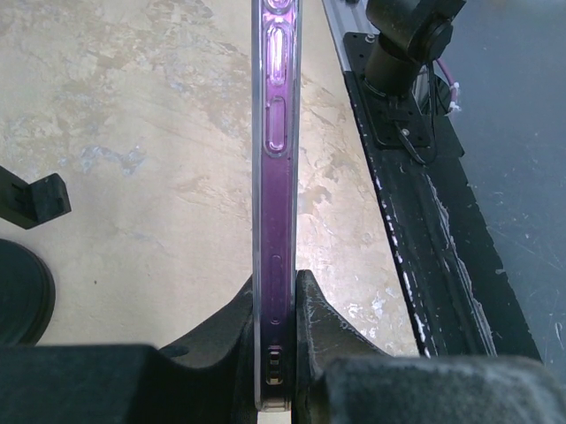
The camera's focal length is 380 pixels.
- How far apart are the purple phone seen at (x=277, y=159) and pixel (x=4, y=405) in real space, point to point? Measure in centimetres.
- The distance is about 6.5 centimetres.
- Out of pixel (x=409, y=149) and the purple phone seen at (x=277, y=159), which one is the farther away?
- It's pixel (x=409, y=149).
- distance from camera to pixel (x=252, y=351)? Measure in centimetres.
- Approximately 9.7 centimetres.
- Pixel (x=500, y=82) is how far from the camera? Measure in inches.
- Estimated at 20.9 inches.
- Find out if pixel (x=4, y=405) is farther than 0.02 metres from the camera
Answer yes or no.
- Yes
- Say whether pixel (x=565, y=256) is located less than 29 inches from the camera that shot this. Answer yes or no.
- Yes
